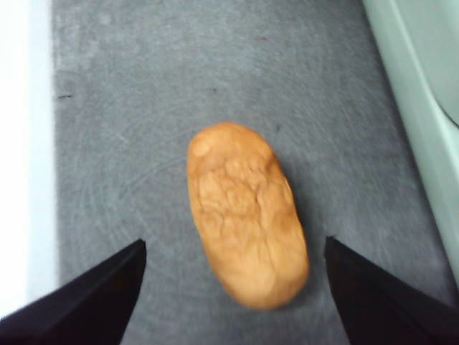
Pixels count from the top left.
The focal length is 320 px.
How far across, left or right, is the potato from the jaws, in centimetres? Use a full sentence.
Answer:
The arm's lateral step to align the jaws with the potato is 0.5 centimetres to the right.
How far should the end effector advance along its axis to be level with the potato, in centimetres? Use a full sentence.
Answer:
Moving straight along its axis, the tool tip reaches the level of the potato after 3.0 centimetres.
